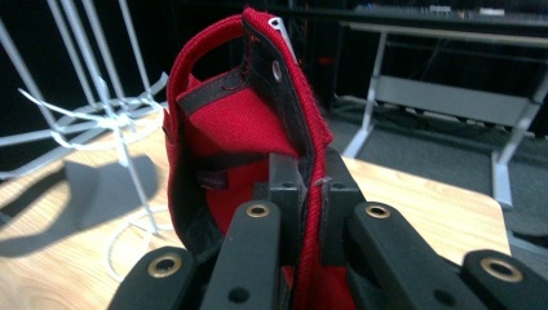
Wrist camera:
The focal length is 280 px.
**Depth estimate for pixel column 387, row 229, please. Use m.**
Approximately 0.066 m.

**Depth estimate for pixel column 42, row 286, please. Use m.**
Approximately 0.351 m.

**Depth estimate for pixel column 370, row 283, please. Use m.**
Approximately 0.070 m.

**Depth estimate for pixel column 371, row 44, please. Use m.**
Approximately 1.932 m.

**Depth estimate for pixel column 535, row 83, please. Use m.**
Approximately 1.552 m.

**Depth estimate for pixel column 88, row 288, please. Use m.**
Approximately 0.348 m.

